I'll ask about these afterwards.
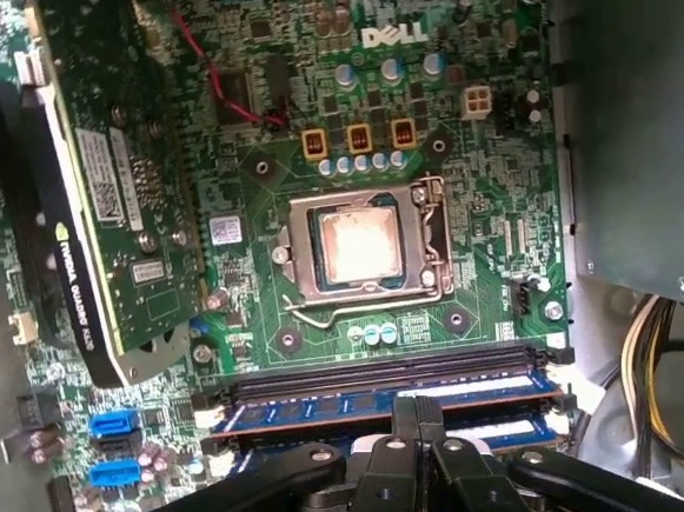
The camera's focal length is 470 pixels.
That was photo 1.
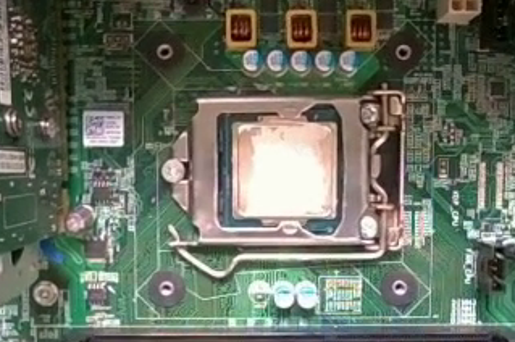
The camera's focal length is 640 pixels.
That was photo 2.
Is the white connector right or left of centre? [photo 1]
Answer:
right
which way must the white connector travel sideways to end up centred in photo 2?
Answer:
left
